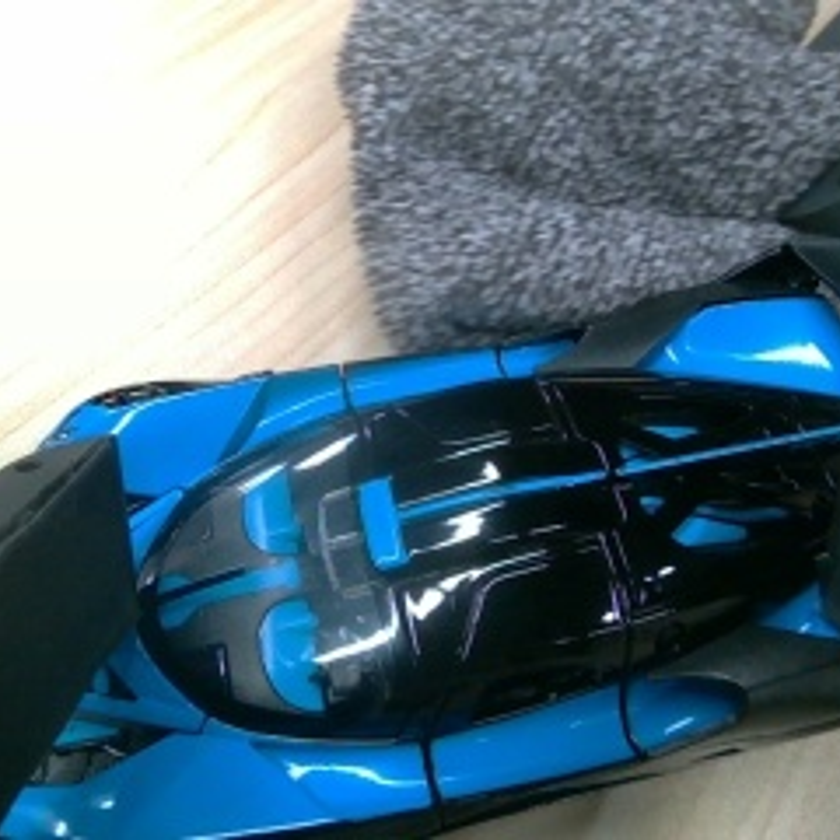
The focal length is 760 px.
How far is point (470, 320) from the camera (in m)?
0.13
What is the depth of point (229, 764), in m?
0.09
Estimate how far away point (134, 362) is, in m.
0.14
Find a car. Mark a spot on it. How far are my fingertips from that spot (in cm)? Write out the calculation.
Where the fingertips would meet: at (467, 470), depth ≈ 11.4 cm
Car: at (477, 544), depth ≈ 9.1 cm
Forward = object depth − fingertip depth = 9.1 − 11.4 = -2.3 cm
Right of the fingertips ≈ -0.1 cm
Down from the fingertips ≈ 0.7 cm
Straight-line distance = √(forward² + right² + down²) = √((-2.3)² + (-0.1)² + 0.7²) = 2.4 cm
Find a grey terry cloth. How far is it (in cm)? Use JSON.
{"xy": [596, 134], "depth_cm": 13.4}
